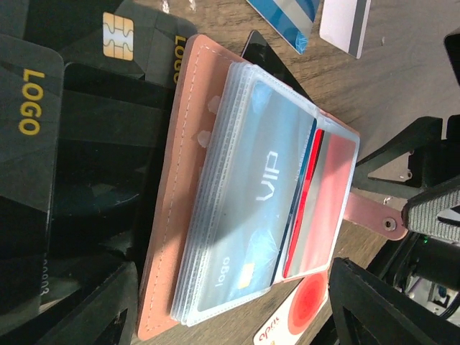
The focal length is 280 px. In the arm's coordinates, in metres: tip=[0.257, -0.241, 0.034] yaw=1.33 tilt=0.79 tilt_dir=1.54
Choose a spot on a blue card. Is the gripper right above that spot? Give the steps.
Blue card: at (291, 17)
Where the gripper would land: (214, 264)
Error right in the picture ≈ 0.062 m
Error up in the picture ≈ 0.092 m
Picture right, in the arm's axes = (cos(yaw), sin(yaw)) = (cos(1.33), sin(1.33)) = (0.238, 0.971)
Picture up, in the arm's axes = (-sin(yaw), cos(yaw)) = (-0.971, 0.238)
Move = error right * picture right + error up * picture up = 0.062 * (0.238, 0.971) + 0.092 * (-0.971, 0.238) = (-0.075, 0.082) m
New position = tip + move = (0.257, -0.241) + (-0.075, 0.082) = (0.182, -0.159) m
Distance to move = sqrt((-0.075)^2 + 0.082^2) = 0.111 m
Lined up (within 0.02 m)? 0.111 >= 0.02, so no
